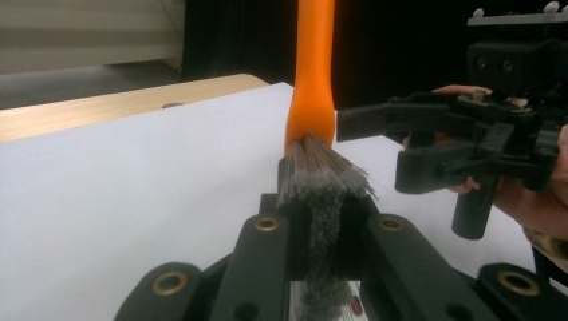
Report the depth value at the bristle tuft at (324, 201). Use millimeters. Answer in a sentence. The distance from the camera to the bristle tuft at (324, 201) is 79 millimeters.
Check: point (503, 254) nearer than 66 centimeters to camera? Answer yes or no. Yes
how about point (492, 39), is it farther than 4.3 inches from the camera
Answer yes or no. Yes
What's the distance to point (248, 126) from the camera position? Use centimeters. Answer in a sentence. From the lens, point (248, 126) is about 43.8 centimeters away.
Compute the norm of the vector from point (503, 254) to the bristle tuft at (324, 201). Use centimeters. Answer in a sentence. The estimated distance from the bristle tuft at (324, 201) to point (503, 254) is 39.1 centimeters.
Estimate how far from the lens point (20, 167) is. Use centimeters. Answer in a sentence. Point (20, 167) has a depth from the camera of 26.9 centimeters.
